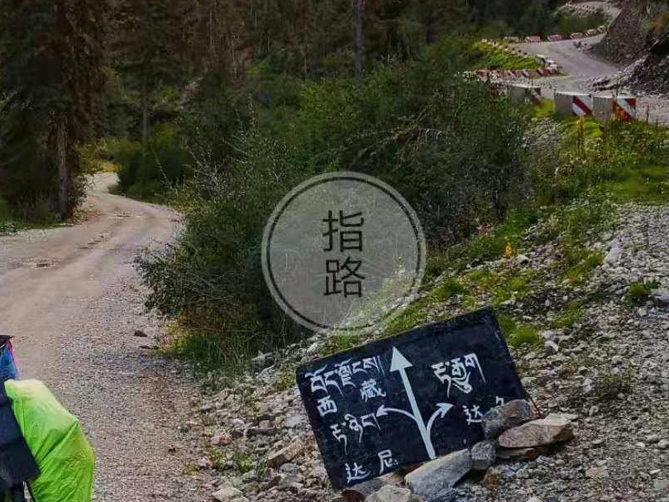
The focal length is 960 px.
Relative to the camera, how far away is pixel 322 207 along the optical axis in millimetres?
13309

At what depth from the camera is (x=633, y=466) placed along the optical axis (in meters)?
6.49

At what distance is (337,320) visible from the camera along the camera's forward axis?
1275 cm

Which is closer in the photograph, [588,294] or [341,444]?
[341,444]

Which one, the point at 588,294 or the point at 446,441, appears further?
the point at 588,294

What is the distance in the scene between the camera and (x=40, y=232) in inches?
1233

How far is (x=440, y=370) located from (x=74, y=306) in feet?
38.7

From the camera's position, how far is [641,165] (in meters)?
16.2

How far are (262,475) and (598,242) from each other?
17.7 ft

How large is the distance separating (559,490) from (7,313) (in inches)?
497

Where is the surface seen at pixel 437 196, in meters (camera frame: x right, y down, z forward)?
(1.57, -0.83, 14.78)

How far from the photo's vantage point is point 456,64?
15686 millimetres

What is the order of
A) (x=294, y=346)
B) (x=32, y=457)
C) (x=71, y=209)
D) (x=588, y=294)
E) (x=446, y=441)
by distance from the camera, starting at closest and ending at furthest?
(x=32, y=457)
(x=446, y=441)
(x=588, y=294)
(x=294, y=346)
(x=71, y=209)

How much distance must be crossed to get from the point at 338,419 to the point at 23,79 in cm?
3088

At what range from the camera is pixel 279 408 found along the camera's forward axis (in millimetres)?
9904

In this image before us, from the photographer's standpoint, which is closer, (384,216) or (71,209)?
(384,216)

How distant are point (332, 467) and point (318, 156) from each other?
7.66 metres

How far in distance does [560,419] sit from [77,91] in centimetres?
3123

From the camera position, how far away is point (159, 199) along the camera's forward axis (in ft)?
165

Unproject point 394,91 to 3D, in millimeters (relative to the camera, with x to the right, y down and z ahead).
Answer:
(943, -2546, 15438)

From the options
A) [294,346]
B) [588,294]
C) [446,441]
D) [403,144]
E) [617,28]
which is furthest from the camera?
[617,28]

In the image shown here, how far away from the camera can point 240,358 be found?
40.1ft

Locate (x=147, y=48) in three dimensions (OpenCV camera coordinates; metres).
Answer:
(-11.59, -12.55, 59.17)
